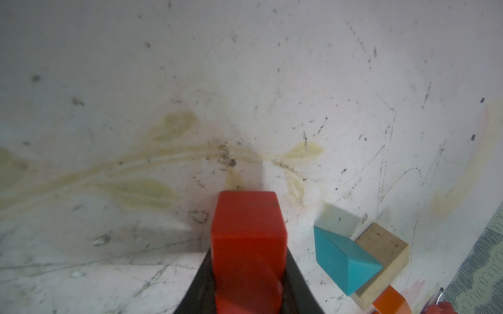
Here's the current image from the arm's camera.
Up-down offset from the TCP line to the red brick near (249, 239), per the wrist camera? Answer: 3.1 centimeters up in the wrist view.
